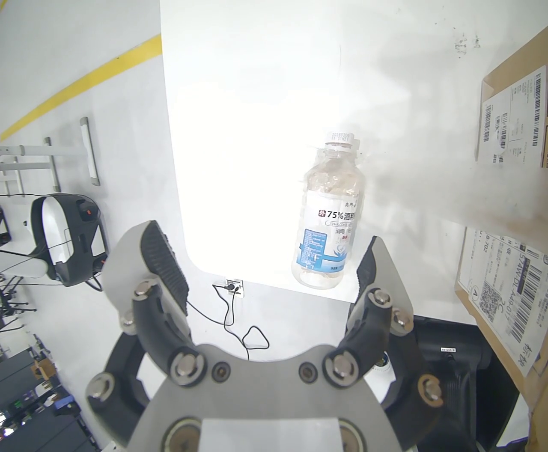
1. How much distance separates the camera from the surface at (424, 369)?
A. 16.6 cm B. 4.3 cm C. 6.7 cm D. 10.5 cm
C
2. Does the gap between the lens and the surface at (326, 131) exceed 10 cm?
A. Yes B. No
A
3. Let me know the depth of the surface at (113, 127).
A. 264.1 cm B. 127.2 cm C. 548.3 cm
B
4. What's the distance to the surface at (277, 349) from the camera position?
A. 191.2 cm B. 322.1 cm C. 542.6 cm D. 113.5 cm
D
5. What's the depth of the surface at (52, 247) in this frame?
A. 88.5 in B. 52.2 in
B
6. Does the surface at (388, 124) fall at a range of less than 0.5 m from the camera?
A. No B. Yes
B
